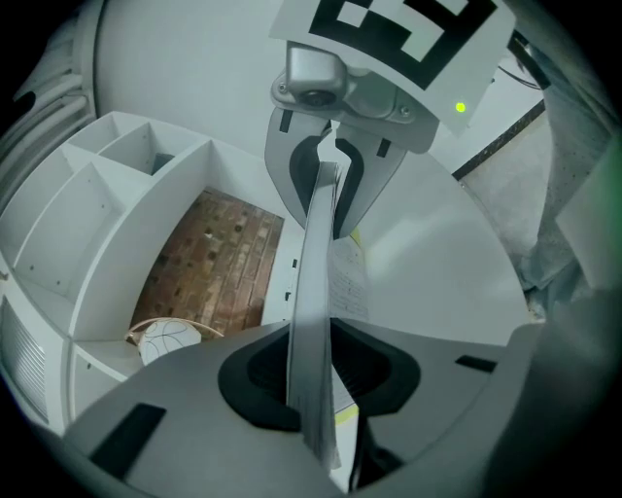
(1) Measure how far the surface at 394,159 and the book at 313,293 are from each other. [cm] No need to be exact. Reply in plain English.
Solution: My estimate is 10 cm.
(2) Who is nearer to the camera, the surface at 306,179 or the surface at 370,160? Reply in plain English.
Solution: The surface at 370,160, by the look of it.
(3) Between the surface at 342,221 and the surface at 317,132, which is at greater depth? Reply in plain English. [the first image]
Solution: The surface at 342,221 is further away.
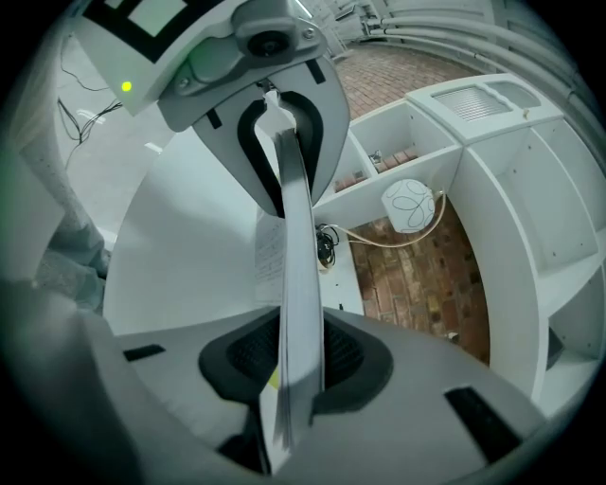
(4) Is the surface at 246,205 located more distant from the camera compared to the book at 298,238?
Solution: yes
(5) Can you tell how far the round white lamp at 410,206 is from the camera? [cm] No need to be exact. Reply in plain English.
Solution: Looks like 25 cm.
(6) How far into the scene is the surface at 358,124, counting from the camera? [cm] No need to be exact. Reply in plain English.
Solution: It's roughly 41 cm from the lens.
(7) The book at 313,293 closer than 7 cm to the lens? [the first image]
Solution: no
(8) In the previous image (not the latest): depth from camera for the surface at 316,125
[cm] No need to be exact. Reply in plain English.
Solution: 8 cm.
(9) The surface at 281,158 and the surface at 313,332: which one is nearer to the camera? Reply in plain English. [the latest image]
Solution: The surface at 313,332.
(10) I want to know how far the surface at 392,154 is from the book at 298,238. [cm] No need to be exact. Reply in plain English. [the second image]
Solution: My estimate is 68 cm.
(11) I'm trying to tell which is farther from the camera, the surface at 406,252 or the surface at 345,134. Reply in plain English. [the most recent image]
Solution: My answer is the surface at 406,252.
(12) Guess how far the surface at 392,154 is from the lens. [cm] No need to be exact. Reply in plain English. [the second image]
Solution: About 52 cm.
